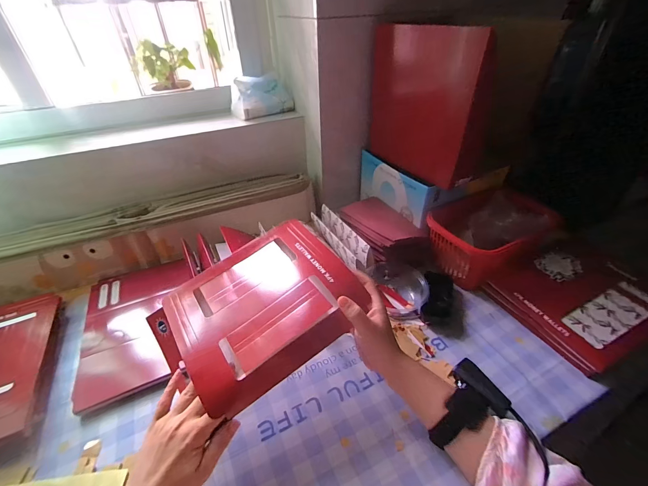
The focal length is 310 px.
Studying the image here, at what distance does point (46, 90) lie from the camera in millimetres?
800

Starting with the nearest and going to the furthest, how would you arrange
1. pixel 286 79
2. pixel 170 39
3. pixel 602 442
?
pixel 602 442, pixel 286 79, pixel 170 39

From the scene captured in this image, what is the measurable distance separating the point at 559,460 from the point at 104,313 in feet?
2.23

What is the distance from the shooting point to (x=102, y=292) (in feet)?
1.90

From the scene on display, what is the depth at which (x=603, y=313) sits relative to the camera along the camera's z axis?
1.517 feet

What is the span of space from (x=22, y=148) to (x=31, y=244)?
0.19 metres

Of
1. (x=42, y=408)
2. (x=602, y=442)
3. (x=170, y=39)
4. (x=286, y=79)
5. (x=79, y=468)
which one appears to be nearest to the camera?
(x=79, y=468)

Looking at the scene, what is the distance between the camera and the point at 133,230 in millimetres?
608

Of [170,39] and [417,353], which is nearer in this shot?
[417,353]

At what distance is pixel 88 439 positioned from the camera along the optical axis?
0.40 m

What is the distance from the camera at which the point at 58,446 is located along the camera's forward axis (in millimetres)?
390

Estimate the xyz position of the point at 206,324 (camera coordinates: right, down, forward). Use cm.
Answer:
(-15.2, 10.5, 39.3)

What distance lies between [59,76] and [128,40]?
206 mm

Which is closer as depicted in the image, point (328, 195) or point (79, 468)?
point (79, 468)

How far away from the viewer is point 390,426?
39.7cm

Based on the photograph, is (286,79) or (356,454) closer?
(356,454)

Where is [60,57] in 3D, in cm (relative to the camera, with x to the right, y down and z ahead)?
(-69.5, -48.9, 80.6)

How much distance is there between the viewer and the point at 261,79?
0.72 m

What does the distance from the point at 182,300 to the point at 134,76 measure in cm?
82.0

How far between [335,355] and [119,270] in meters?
0.49

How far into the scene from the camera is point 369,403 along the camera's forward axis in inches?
16.54

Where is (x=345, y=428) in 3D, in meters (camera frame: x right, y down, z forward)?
(0.028, 0.240, 0.395)

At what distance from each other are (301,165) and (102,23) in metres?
0.64
